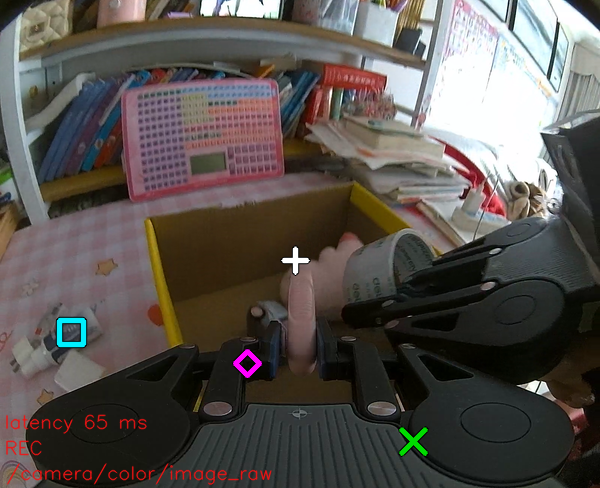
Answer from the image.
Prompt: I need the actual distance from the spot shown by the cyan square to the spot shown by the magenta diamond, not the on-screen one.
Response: about 25.2 centimeters

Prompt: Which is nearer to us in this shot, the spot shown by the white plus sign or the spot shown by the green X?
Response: the spot shown by the green X

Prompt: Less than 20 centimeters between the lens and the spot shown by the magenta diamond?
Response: yes

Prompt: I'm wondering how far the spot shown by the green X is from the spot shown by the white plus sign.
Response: about 31.4 centimeters

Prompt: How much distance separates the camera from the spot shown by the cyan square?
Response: about 21.1 centimeters

